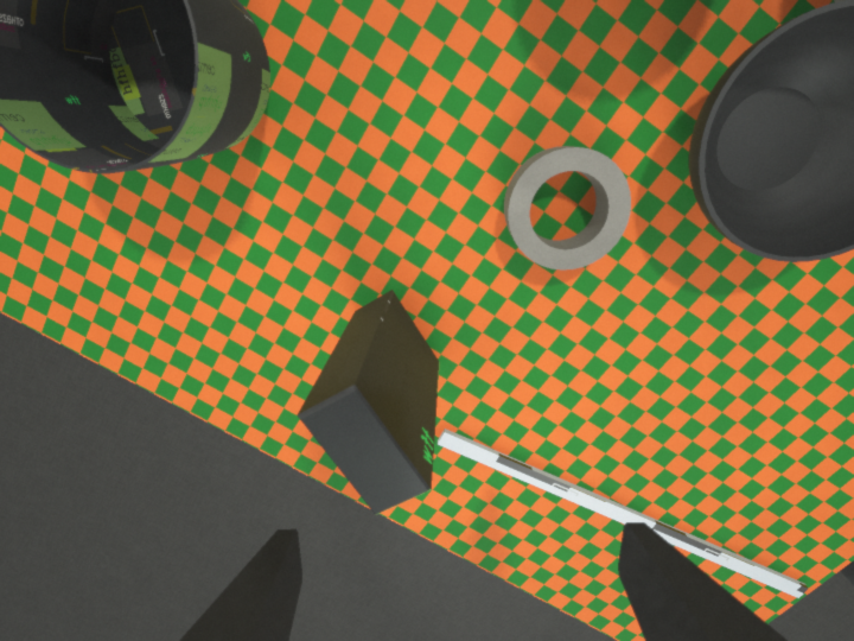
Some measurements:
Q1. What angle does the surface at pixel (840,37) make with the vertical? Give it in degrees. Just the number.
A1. 32

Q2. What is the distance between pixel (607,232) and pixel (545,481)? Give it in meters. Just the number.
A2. 0.142

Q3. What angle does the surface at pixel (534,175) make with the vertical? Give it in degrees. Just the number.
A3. 89

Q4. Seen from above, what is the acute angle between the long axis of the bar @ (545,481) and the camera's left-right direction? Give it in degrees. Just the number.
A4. 25

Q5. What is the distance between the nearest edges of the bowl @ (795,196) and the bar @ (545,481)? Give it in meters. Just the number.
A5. 0.149

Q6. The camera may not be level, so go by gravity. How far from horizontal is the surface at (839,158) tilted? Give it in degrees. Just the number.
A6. 43

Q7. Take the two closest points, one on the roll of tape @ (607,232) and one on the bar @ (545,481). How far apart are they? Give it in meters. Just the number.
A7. 0.104

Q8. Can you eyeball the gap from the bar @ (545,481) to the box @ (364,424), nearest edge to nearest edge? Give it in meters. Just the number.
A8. 0.036

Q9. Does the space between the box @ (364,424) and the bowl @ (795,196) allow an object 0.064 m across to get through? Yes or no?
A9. yes

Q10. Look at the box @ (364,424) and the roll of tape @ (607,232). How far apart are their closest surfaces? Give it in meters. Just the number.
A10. 0.061

